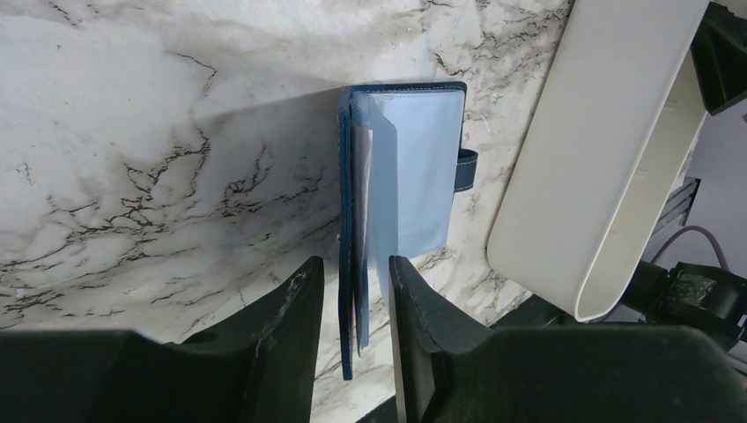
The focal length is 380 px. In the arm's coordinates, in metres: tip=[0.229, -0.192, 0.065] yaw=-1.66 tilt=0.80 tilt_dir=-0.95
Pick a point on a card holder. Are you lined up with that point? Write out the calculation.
Card holder: at (408, 165)
Going straight down, the gripper lands at: (358, 264)
Error right in the image ≈ 0.053 m
Error up in the image ≈ 0.025 m
Image right, in the arm's axes = (cos(yaw), sin(yaw)) = (cos(-1.66), sin(-1.66)) = (-0.089, -0.996)
Image up, in the arm's axes = (-sin(yaw), cos(yaw)) = (0.996, -0.089)
Move = error right × image right + error up × image up = 0.053 × (-0.089, -0.996) + 0.025 × (0.996, -0.089) = (0.020, -0.055) m
Target = tip + move = (0.229, -0.192) + (0.020, -0.055) = (0.249, -0.247) m
Length of the move = √(0.020² + (-0.055)²) = 0.059 m
Lined up (within 0.02 m)? 0.059 ≥ 0.02, so no
